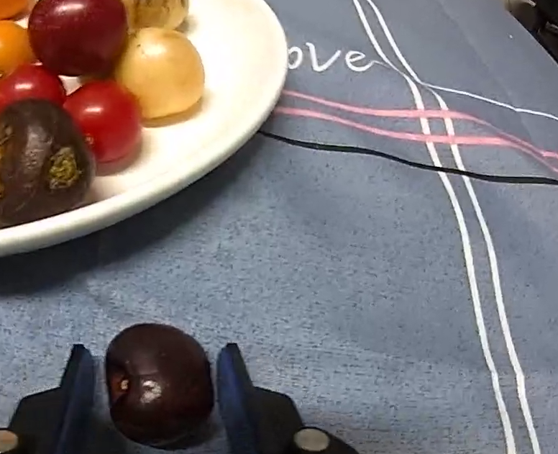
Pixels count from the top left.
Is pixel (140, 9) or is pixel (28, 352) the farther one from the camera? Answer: Comparing pixel (28, 352) and pixel (140, 9), the more distant object is pixel (140, 9).
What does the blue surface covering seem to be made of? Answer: Woven fabric
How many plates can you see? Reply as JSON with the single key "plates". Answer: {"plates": 1}
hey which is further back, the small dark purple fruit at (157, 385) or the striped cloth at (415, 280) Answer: Ranking the small dark purple fruit at (157, 385) and the striped cloth at (415, 280) by depth, the farther comes out as the striped cloth.
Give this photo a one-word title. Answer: Fruit
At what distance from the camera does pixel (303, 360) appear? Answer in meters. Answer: From the look of it, pixel (303, 360) is 0.131 metres from the camera.
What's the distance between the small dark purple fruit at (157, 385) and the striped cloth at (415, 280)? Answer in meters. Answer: Measured point to point, the small dark purple fruit at (157, 385) and the striped cloth at (415, 280) are 0.102 metres apart.
